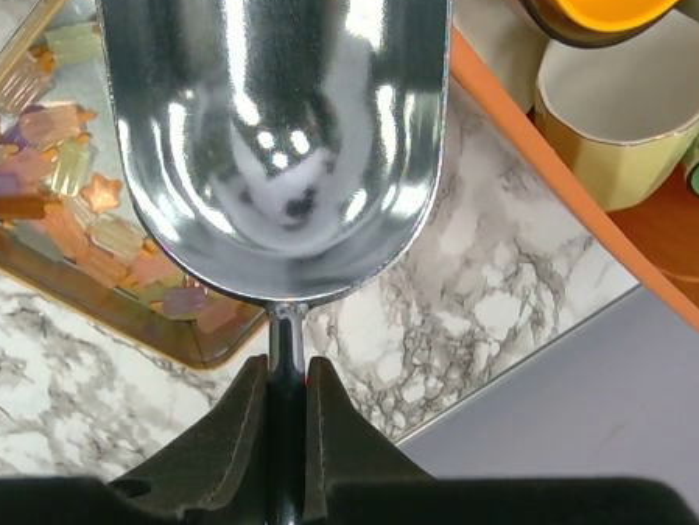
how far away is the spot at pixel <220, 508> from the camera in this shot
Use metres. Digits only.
0.062
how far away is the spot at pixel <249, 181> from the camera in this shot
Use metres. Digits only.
0.110
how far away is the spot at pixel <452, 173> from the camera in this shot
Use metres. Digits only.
0.424
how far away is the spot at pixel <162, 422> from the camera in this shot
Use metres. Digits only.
0.431
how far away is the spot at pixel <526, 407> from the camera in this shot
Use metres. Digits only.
0.582
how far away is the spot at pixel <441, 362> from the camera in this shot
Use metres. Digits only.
0.519
